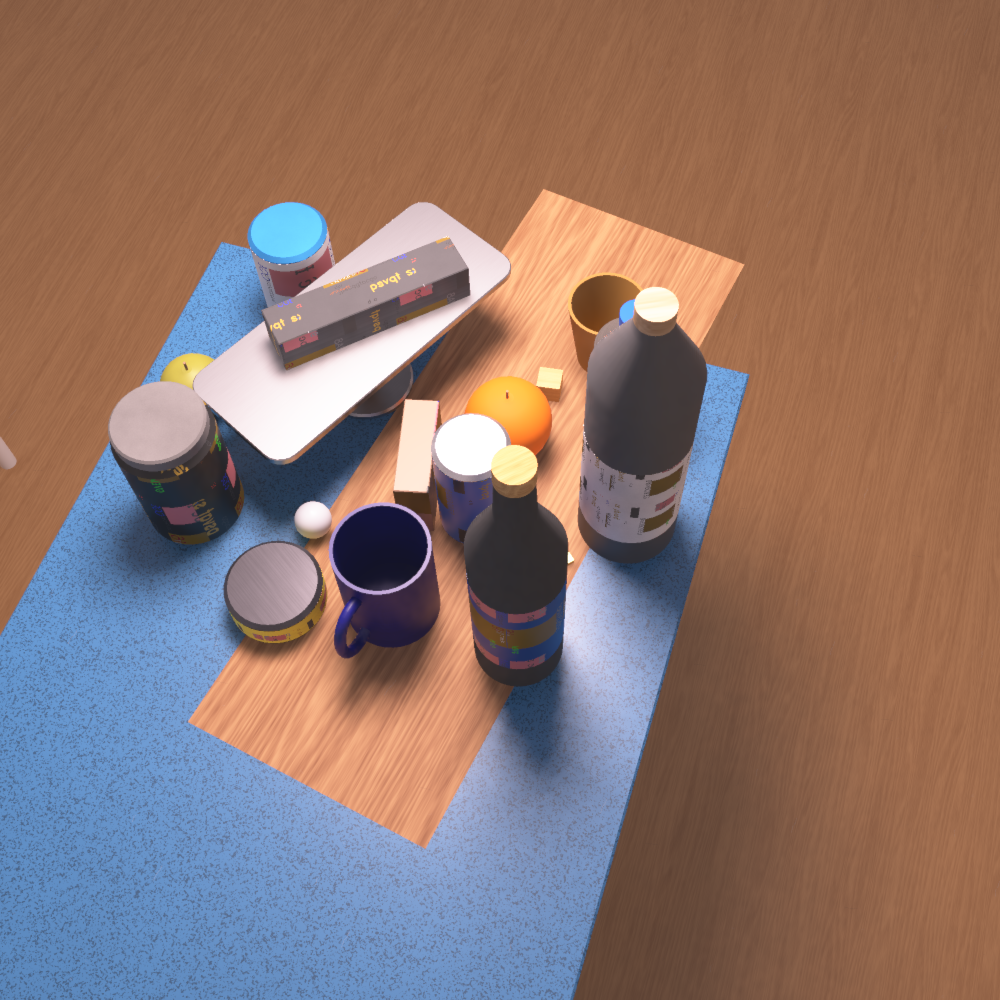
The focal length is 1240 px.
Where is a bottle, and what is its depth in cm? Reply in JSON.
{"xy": [516, 575], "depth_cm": 87.0}
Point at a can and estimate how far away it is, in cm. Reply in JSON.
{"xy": [275, 592], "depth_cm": 105.1}
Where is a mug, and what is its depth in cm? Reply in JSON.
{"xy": [382, 563], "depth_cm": 109.4}
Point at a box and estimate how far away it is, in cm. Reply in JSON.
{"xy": [417, 460], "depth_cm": 106.9}
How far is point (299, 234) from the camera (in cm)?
114.5
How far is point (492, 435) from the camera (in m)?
1.020
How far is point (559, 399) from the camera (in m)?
1.180
